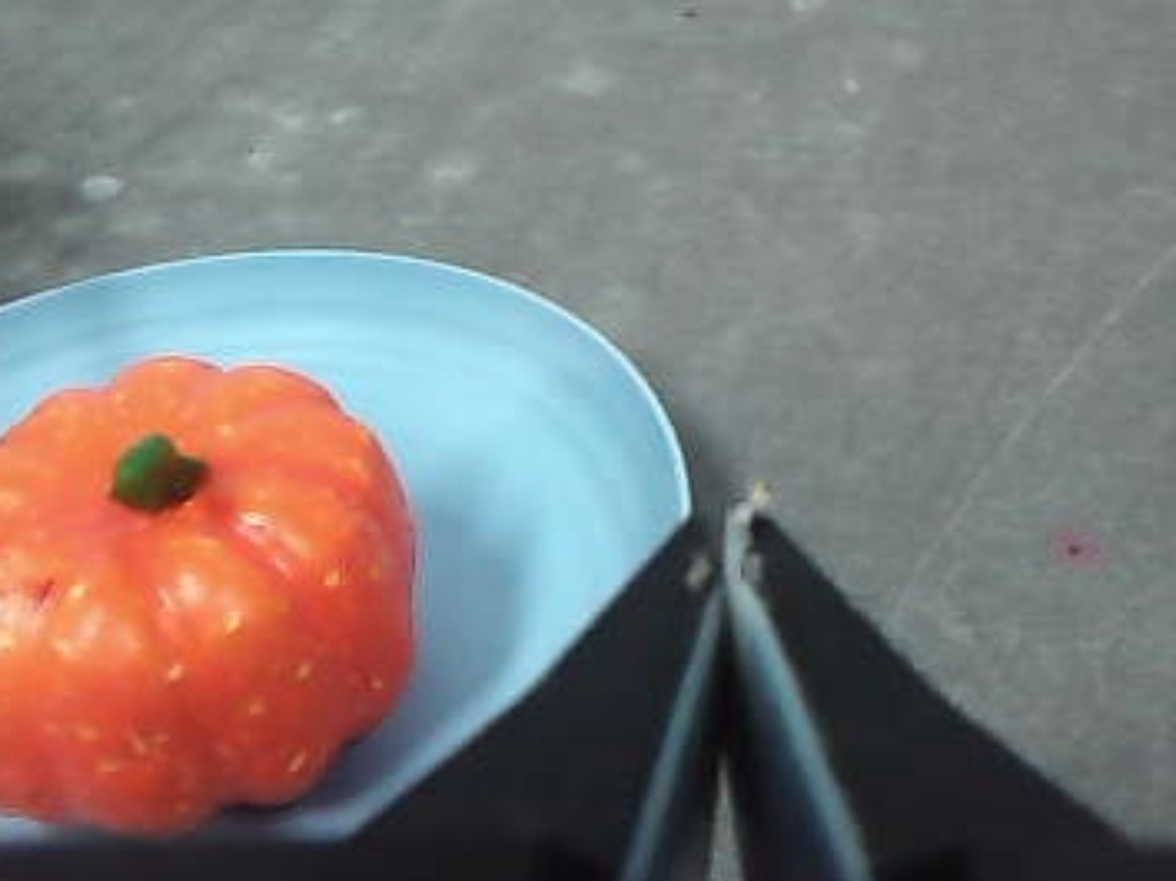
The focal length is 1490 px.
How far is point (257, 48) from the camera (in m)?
0.506
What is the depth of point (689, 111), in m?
0.449
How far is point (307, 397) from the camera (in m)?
0.257
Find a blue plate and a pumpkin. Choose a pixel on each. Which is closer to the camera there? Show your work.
Blue plate: pixel (486, 387), depth ≈ 33.0 cm
Pumpkin: pixel (154, 590), depth ≈ 22.0 cm
Depths: 22.0 < 33.0
Closer: pumpkin
